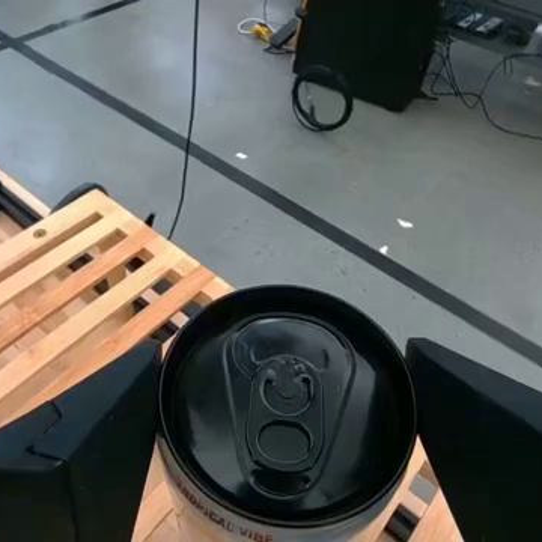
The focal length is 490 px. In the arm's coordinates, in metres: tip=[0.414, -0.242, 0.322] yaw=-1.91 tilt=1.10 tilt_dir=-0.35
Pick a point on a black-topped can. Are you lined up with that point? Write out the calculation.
Black-topped can: pixel (286, 437)
Where the gripper would land, going straight down: (290, 357)
Offset right in the image ≈ -0.002 m
Offset up in the image ≈ -0.020 m
Image right, in the arm's axes = (cos(yaw), sin(yaw)) = (cos(-1.91), sin(-1.91)) = (-0.333, -0.943)
Image up, in the arm's axes = (-sin(yaw), cos(yaw)) = (0.943, -0.333)
Move = offset right × image right + offset up × image up = -0.002 × (-0.333, -0.943) + (-0.020) × (0.943, -0.333) = (-0.018, 0.009) m
New position = tip + move = (0.414, -0.242) + (-0.018, 0.009) = (0.396, -0.233) m
Length of the move = √((-0.018)² + 0.009²) = 0.02012 m
Lined up (within 0.02 m)? 0.02012 ≥ 0.02, so no
